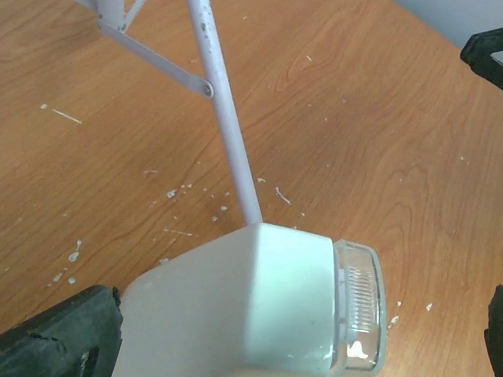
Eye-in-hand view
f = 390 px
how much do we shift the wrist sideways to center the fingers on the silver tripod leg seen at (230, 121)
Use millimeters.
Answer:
left 44
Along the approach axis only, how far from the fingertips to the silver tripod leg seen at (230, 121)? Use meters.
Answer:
0.161
